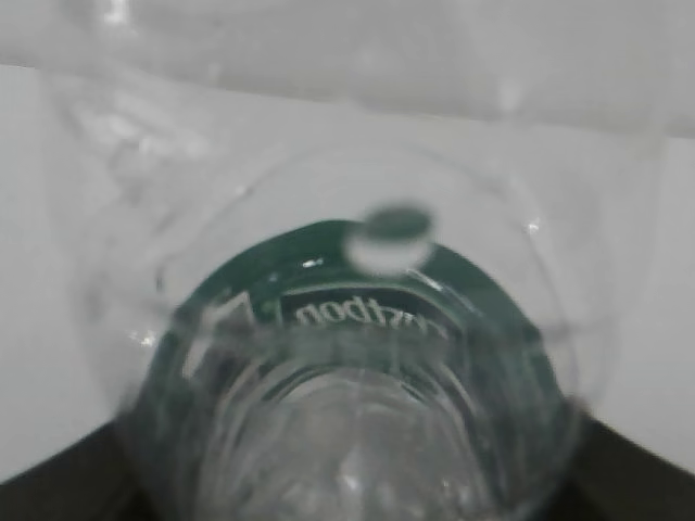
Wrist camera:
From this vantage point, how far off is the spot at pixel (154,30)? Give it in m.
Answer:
Estimated at 0.374 m.
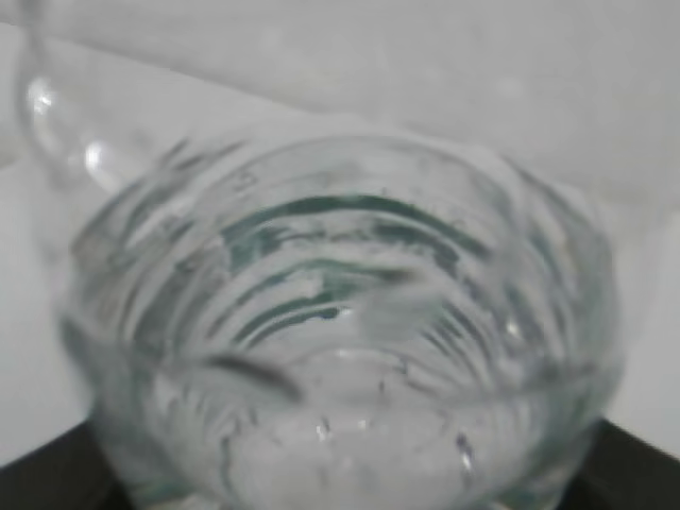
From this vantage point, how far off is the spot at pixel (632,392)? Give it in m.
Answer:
Estimated at 0.282 m.
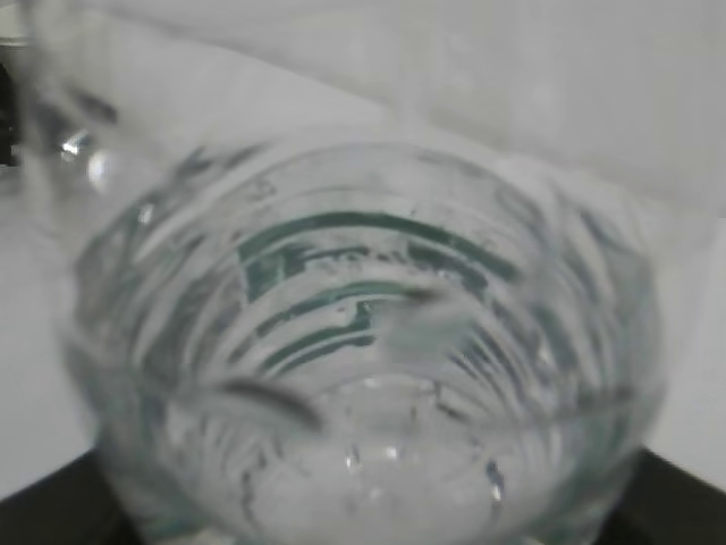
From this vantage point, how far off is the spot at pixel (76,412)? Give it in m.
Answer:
Estimated at 0.272 m.
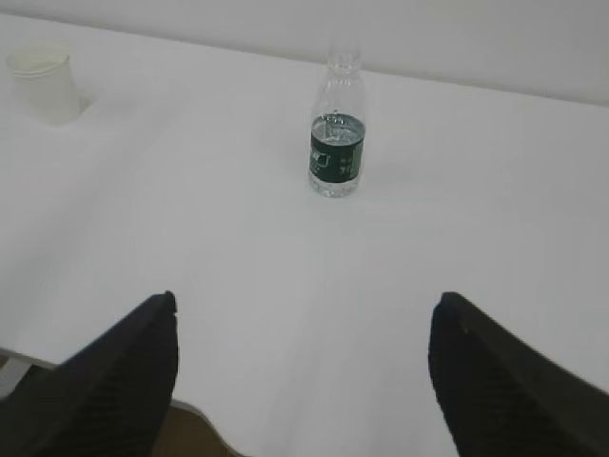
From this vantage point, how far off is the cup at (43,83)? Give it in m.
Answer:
Estimated at 0.585 m.
